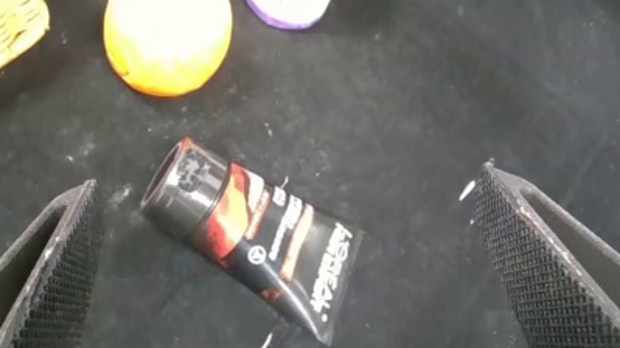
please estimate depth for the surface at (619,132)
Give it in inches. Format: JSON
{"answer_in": 18.2}

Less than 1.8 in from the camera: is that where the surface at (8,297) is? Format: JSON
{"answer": false}

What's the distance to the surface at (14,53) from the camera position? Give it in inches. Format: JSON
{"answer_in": 11.1}

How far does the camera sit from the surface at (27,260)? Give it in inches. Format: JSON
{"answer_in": 3.3}

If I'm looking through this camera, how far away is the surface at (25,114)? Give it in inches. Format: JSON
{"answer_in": 10.7}

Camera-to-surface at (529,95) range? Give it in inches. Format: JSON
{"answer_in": 17.3}

